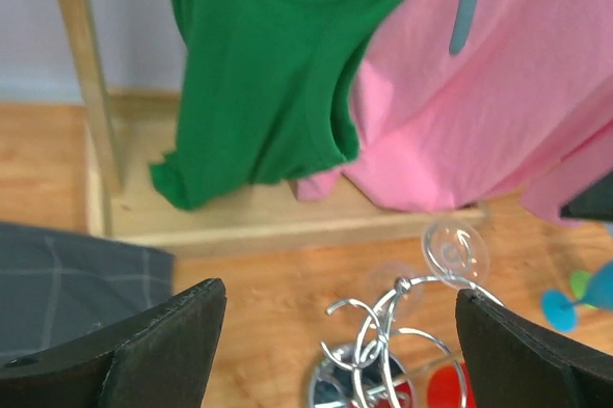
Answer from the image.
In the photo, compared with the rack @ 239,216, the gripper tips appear lower.
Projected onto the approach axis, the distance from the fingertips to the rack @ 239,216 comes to 12 in.
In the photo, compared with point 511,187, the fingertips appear lower.
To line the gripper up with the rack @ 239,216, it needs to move 6 in to the left.
